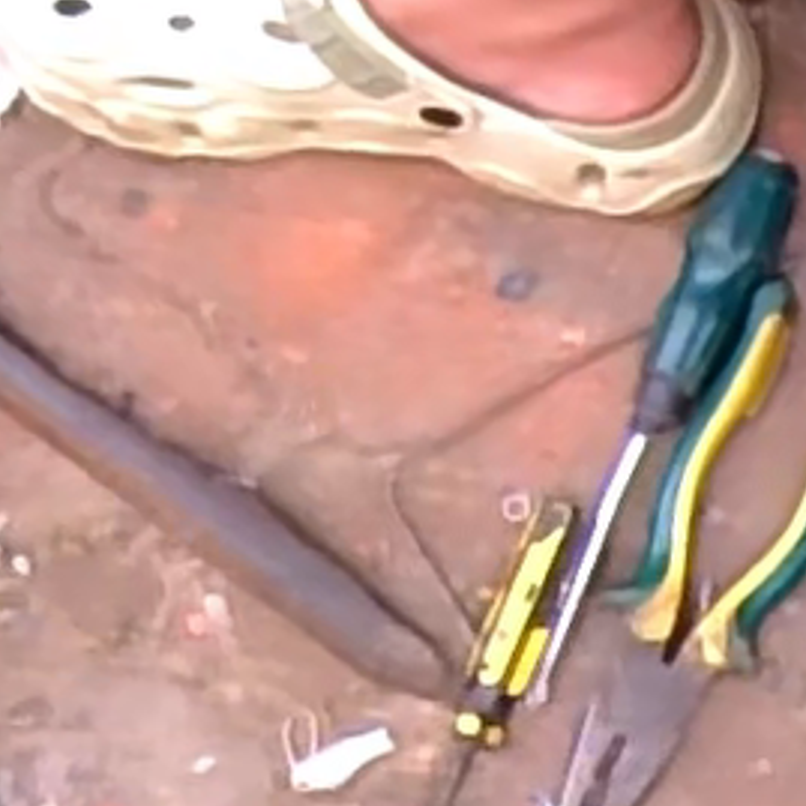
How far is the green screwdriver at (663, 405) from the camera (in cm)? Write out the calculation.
Edges: (759, 152), (545, 700)
Real size parallel to the image plane ≈ 19.4 cm
Size in the image = √((759 − 545)² + (700 − 152)²) = 588 px
Focal length ≈ 1850 px
Depth = focal length × real size ÷ size in the image = 1850 × 19.4 ÷ 588 = 61.0 cm
